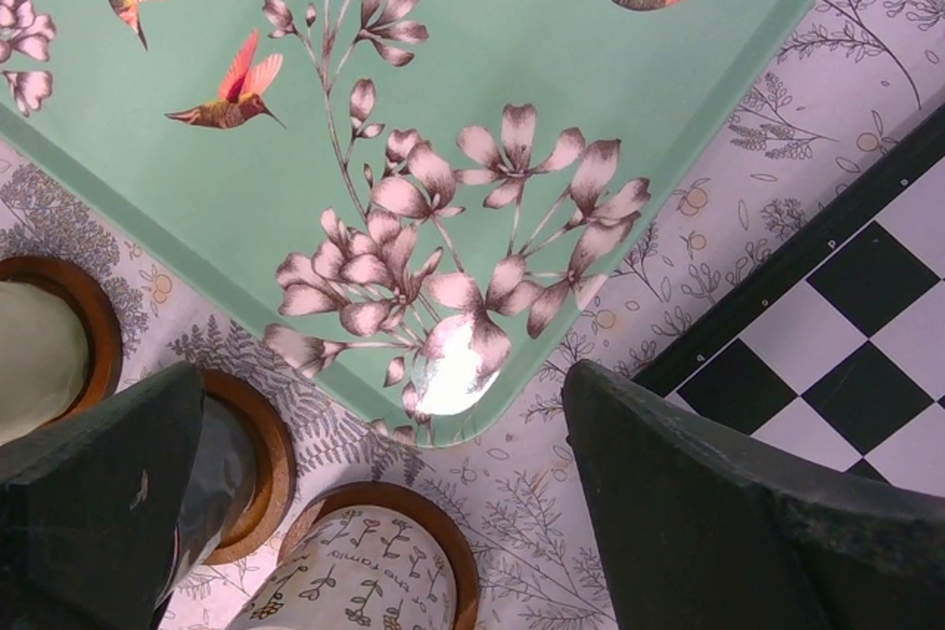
how far is the checkerboard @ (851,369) off the gripper centerline, left or right? Reply in plain English.
The left/right displacement of the checkerboard relative to the tool tip is 0.197 m right.

How far must I translate sideways so my jaws align with the dark coaster @ (386,495)? Reply in plain English.
The arm's lateral step to align the jaws with the dark coaster @ (386,495) is 0.001 m right.

How far off is the orange-brown coaster @ (226,387) from the hand's fingertips? Reply in plain English.
The orange-brown coaster @ (226,387) is located 0.219 m from the end effector's fingertips.

Would the gripper still be short of the dark coaster @ (386,495) after advancing 0.03 m in the direction it points?
yes

can u tell if the green tray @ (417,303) is left or right of gripper
Reply in plain English.
Aligning the TCP with the green tray requires a shift to the right.

